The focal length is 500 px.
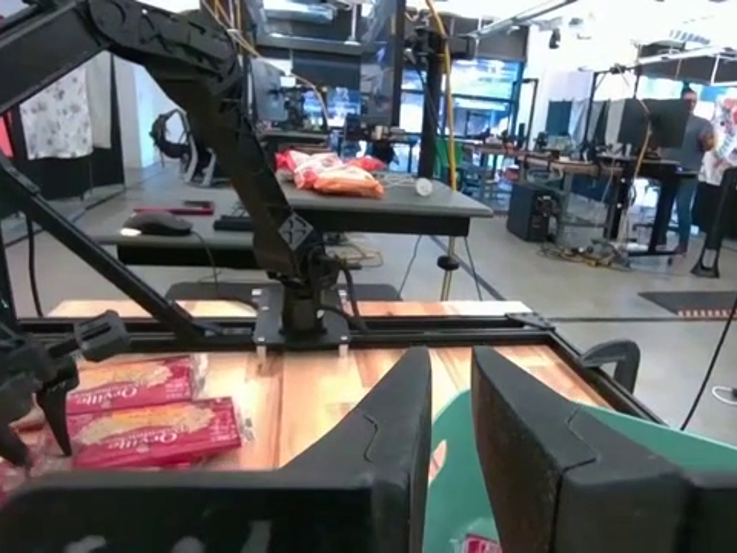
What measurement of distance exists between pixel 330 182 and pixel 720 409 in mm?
2104

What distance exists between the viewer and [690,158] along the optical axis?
416.1cm

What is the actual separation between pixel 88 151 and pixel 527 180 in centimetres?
436.6

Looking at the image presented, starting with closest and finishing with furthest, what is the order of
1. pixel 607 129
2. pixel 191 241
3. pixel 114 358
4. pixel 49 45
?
1. pixel 49 45
2. pixel 114 358
3. pixel 191 241
4. pixel 607 129

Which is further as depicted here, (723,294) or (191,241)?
(723,294)

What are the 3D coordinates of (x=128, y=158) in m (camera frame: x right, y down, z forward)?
(-2.536, -1.248, 5.471)

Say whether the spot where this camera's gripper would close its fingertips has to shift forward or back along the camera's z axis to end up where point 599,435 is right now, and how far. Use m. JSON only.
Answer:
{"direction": "back", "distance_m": 0.044}

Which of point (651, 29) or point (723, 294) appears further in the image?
point (651, 29)

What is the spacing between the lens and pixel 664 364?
2.449m

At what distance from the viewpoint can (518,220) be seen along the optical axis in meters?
4.957

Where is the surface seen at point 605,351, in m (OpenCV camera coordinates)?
(0.313, 0.098, 0.629)

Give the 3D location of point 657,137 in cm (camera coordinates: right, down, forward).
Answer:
(244.5, -117.4, 398.9)

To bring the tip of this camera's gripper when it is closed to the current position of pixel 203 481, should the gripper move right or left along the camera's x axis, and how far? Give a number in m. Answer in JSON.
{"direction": "left", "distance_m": 0.030}

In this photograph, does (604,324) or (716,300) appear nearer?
(604,324)

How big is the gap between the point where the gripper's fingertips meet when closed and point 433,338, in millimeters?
600

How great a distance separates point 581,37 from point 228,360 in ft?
17.213

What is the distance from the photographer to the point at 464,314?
31.21 inches

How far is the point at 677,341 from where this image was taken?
2.724 m

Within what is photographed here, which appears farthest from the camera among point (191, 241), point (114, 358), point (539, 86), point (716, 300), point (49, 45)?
point (539, 86)

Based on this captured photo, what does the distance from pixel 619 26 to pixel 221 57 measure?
5277mm

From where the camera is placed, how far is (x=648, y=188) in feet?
14.611

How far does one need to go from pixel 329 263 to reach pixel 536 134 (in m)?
4.878

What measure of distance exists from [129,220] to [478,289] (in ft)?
8.602

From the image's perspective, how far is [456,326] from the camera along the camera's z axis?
2.429 feet

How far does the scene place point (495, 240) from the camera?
4.780m

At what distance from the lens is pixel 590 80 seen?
187.65 inches

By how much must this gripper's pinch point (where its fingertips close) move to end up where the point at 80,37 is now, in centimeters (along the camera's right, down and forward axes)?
(-23.7, -20.1, 28.6)
